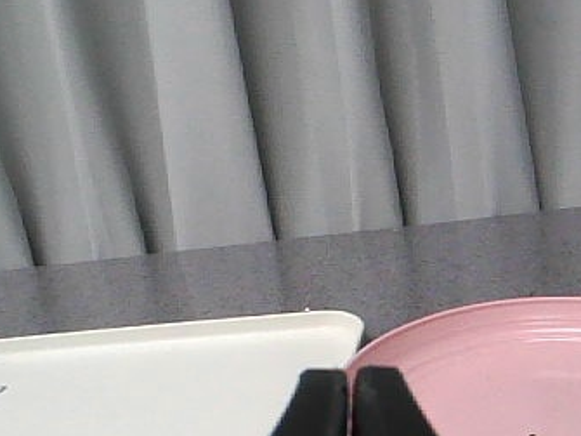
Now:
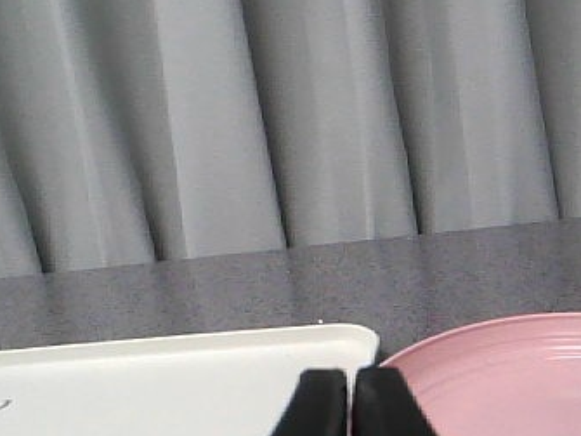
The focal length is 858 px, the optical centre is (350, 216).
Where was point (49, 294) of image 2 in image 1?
[42, 286]
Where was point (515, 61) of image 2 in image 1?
[497, 57]
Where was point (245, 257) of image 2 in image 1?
[234, 250]
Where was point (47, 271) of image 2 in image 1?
[39, 264]
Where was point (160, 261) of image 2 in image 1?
[151, 254]
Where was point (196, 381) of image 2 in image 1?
[187, 366]
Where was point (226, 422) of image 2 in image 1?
[216, 404]
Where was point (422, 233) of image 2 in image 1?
[407, 225]
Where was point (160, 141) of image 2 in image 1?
[150, 136]
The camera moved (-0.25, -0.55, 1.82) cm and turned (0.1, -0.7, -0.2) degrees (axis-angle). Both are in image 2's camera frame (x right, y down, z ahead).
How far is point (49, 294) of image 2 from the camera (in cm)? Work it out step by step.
Match in image 1: (42, 286)
Lens distortion: small
Corrected for the turn = (42, 286) rotated by (-0.1, 0.7, 0.2) degrees = (53, 286)
Shift in y = 286 − 294 = -8 px, too small to triangulate
Depth by eye ≈ 77.8 cm
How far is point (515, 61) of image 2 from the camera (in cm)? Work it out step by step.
Match in image 1: (497, 57)
Lens distortion: small
Corrected for the turn = (497, 57) rotated by (-0.1, 0.7, 0.2) degrees = (508, 59)
Shift in x = 508 − 515 = -7 px, too small to triangulate
Depth by eye ≈ 73.8 cm
